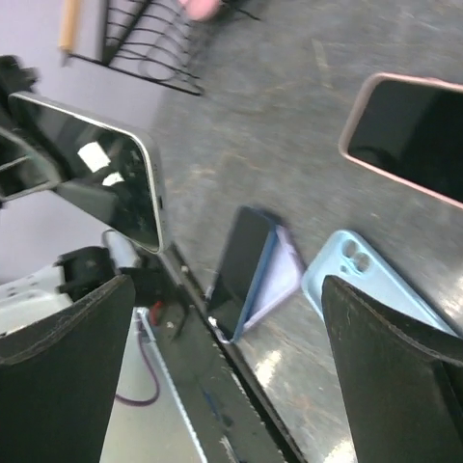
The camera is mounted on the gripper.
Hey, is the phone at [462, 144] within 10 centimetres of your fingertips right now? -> No.
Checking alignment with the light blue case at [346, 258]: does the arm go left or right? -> Right.
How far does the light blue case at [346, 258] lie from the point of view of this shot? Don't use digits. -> Thirty-three centimetres.
